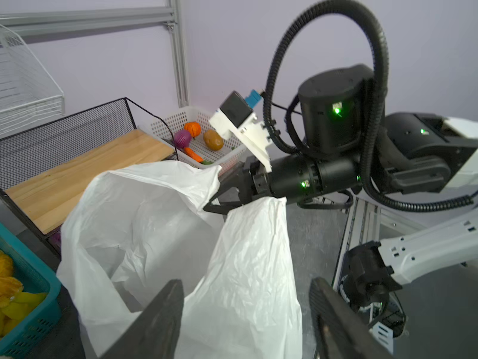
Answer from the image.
Q1. Which way should I jog the tool to line it up with the plastic bag at pixel column 140, row 234, left or right?
A1. Left

Q2. What forward advance puts the fingertips level with the plastic bag at pixel column 140, row 234, in centimetres?
A2. 17.9 centimeters

